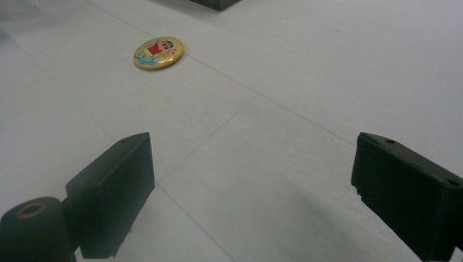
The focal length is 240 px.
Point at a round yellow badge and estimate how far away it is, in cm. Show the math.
Position in the image: (159, 51)
Edges: (134, 57), (183, 47)
Size in the image = sqrt((183 - 134)^2 + (57 - 47)^2) = 50 px
Physical size ≈ 4.2 cm
Distance = focal length * physical size / size in the image = 240 * 4.2 / 50 = 20.2 cm
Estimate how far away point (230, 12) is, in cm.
24.8
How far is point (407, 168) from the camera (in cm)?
6.9
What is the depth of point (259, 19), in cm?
23.7
